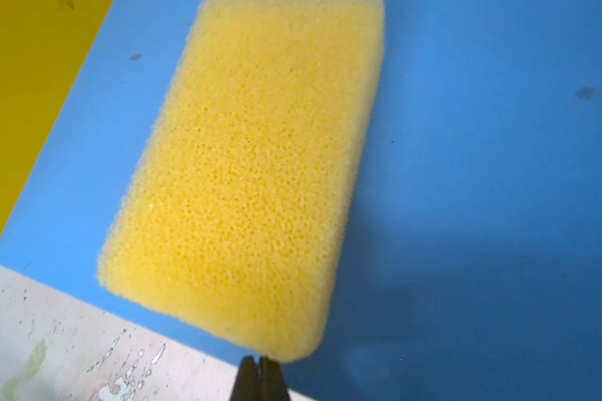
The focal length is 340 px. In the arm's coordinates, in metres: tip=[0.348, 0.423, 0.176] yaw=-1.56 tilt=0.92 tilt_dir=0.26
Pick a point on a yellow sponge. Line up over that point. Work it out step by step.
Yellow sponge: at (250, 173)
Where the gripper would land: (265, 369)
Gap right in the image ≈ 0.004 m
Gap up in the image ≈ 0.051 m
Image right, in the arm's axes = (cos(yaw), sin(yaw)) = (cos(-1.56), sin(-1.56)) = (0.011, -1.000)
Image up, in the arm's axes = (-sin(yaw), cos(yaw)) = (1.000, 0.011)
Move = gap right × image right + gap up × image up = 0.004 × (0.011, -1.000) + 0.051 × (1.000, 0.011) = (0.051, -0.003) m
Target = tip + move = (0.348, 0.423) + (0.051, -0.003) = (0.399, 0.420) m
Distance to move = √(0.051² + (-0.003)²) = 0.051 m
Lined up already (within 0.02 m)? 0.051 ≥ 0.02, so no
